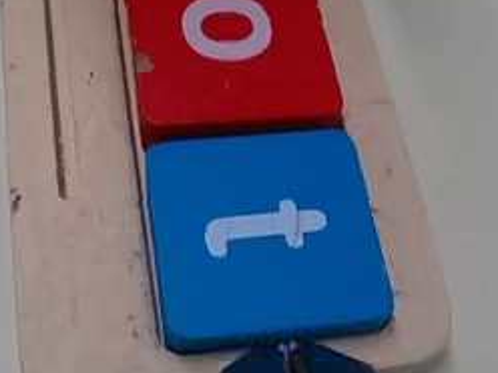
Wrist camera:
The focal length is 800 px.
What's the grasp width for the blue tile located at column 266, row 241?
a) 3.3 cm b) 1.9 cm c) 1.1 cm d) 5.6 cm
a
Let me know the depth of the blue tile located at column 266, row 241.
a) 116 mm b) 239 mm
a
